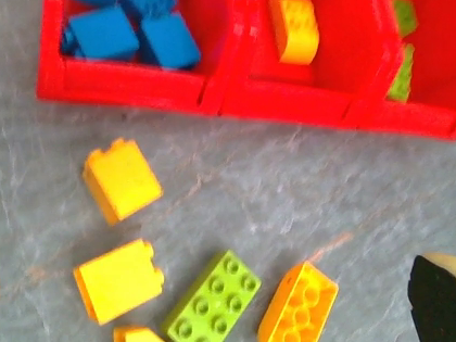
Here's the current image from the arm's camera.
Question: If you cut the photo vertically between the hollow orange-yellow brick at pixel <291, 327> and the lime green brick at pixel <202, 319>, would the lime green brick at pixel <202, 319> be on the left-hand piece?
Answer: yes

Question: A crop window is centered on the lime green brick at pixel <202, 319>. To re-center it on the hollow orange-yellow brick at pixel <291, 327>, which way should it slide, left or right?
Answer: right

